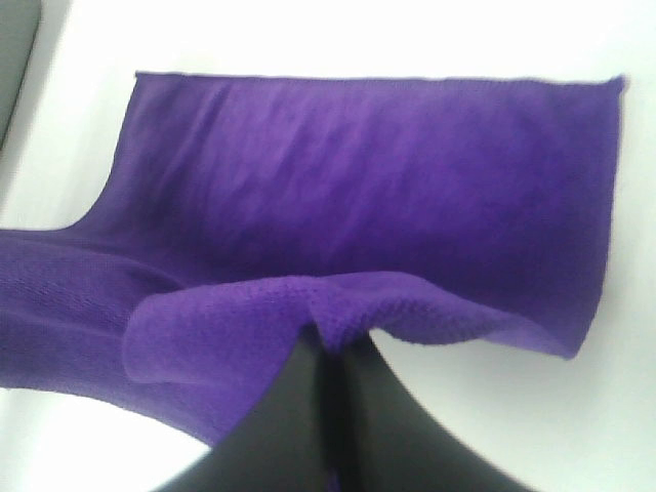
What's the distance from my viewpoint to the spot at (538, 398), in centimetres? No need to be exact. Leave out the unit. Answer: 22
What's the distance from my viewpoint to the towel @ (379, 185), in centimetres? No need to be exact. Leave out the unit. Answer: 26
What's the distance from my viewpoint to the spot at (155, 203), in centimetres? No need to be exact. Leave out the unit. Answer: 33
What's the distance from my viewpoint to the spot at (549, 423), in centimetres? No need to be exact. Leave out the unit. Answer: 21
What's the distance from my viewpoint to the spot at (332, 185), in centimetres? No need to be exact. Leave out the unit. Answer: 28
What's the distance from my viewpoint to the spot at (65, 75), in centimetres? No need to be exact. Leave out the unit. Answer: 39
